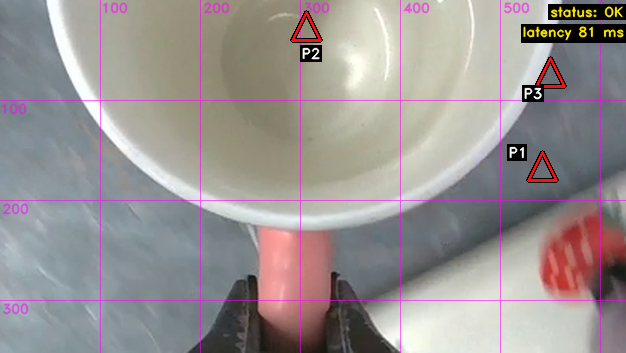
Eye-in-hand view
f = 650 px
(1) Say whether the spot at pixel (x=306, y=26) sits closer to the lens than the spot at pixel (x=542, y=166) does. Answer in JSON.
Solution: {"result": true}
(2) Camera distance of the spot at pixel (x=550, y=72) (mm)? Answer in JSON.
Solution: {"result_mm": 356}
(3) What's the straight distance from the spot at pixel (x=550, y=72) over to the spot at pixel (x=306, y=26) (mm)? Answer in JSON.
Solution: {"result_mm": 244}
